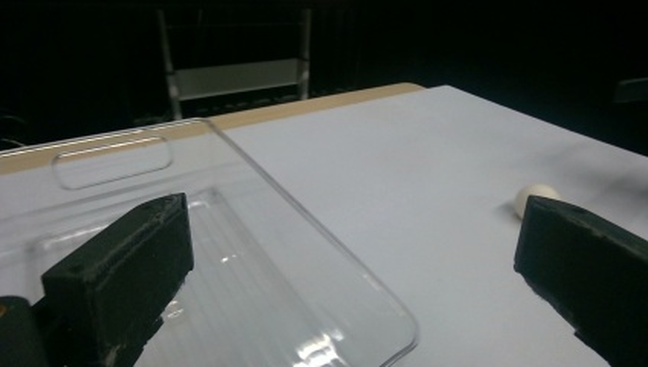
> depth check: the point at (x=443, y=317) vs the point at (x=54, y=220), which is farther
the point at (x=54, y=220)
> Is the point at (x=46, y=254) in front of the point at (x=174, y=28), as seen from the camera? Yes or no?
yes
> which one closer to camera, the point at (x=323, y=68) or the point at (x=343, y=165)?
the point at (x=343, y=165)
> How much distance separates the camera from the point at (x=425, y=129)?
20.4 inches
